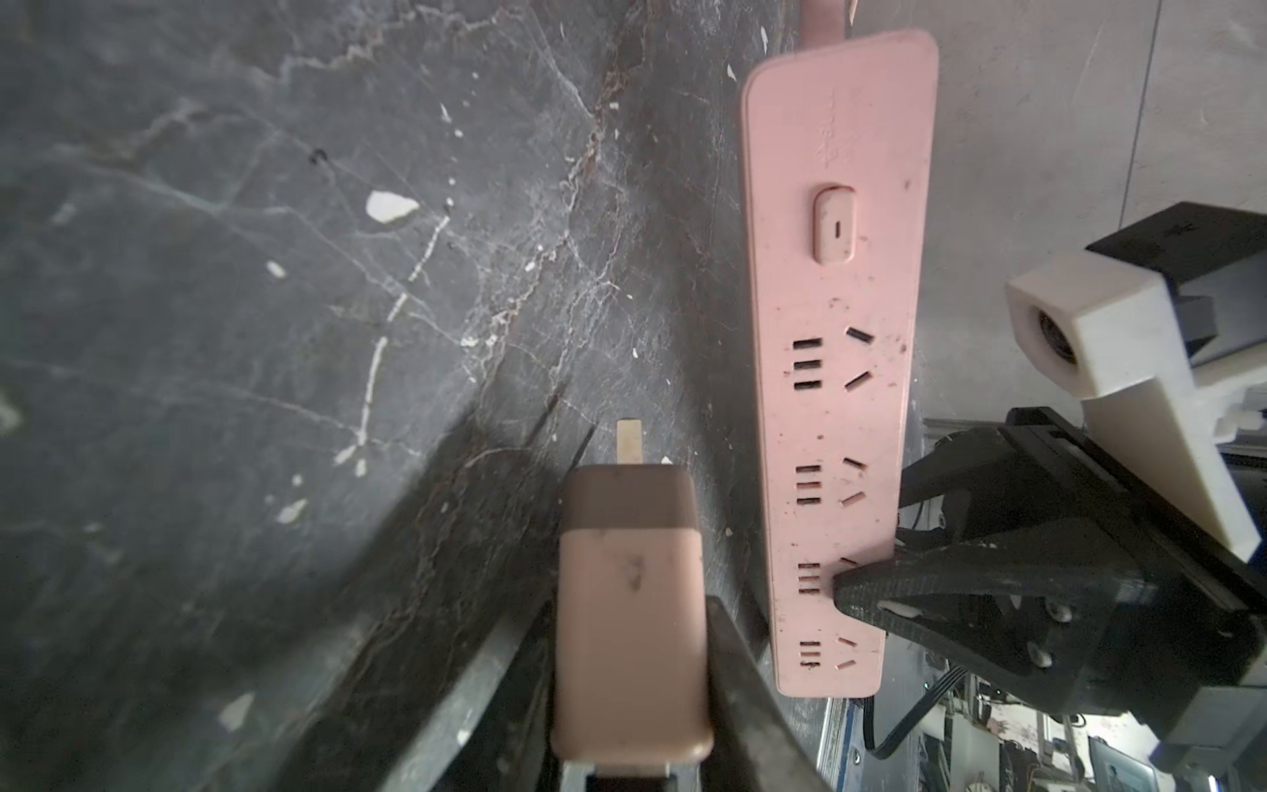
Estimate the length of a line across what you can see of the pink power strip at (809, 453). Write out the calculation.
Physical span ≈ 21.8 cm
Endpoints: (790, 695), (843, 40)
Span in pixels = √((843 − 790)² + (695 − 40)²) = 657 px
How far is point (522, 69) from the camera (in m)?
0.100
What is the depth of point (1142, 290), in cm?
10.6
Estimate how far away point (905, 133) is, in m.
0.099
